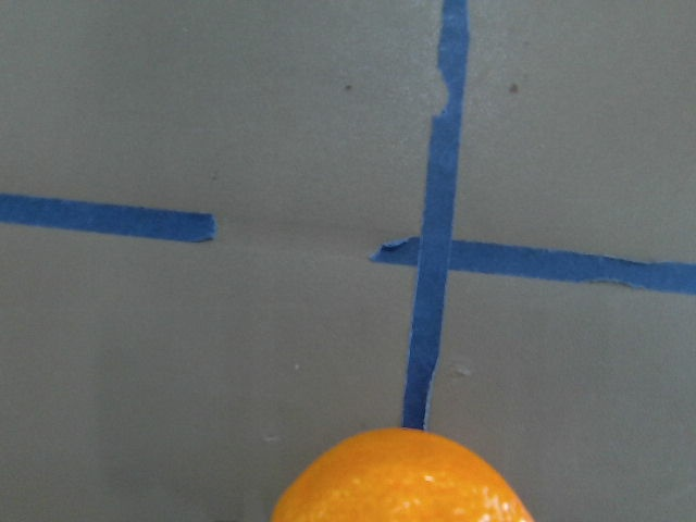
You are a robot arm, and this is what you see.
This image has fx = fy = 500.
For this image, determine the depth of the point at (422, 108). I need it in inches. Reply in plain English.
The camera is separated from the point at (422, 108) by 6.6 inches.
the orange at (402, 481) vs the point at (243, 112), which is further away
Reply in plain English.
Of the orange at (402, 481) and the point at (243, 112), the one with the larger depth is the point at (243, 112).
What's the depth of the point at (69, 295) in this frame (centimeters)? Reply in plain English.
From the viewpoint of this photo, the point at (69, 295) is 16.5 centimeters away.
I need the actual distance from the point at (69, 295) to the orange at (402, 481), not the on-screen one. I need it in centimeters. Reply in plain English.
As the crow flies, the point at (69, 295) to the orange at (402, 481) is 12.2 centimeters.
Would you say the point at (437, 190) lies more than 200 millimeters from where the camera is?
nope
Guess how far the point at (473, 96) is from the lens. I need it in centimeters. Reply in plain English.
Looking through the camera, the point at (473, 96) is about 16.9 centimeters away.
